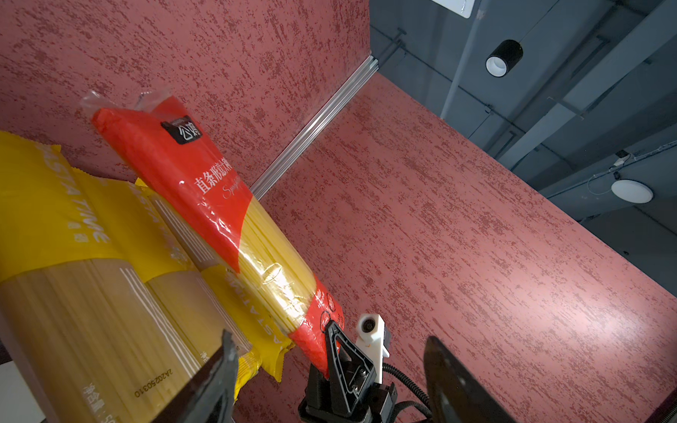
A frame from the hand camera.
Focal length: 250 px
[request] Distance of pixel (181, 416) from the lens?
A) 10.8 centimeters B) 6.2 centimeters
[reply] B
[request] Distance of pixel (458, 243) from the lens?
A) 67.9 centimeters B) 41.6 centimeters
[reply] A
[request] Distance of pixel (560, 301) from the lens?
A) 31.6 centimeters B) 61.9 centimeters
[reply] B
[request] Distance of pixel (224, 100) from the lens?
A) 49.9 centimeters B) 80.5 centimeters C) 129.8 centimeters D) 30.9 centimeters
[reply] A
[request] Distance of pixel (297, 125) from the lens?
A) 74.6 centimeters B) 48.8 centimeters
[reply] A
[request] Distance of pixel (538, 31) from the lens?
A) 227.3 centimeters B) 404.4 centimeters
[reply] A
